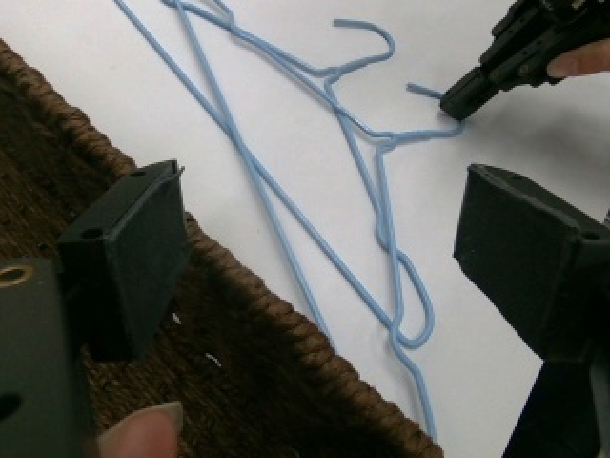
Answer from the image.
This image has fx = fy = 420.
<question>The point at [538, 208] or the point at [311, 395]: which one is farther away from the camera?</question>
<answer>the point at [311, 395]</answer>
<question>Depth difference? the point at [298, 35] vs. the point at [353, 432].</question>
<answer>approximately 25.4 centimetres</answer>
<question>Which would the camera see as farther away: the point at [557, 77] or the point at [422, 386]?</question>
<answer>the point at [557, 77]</answer>
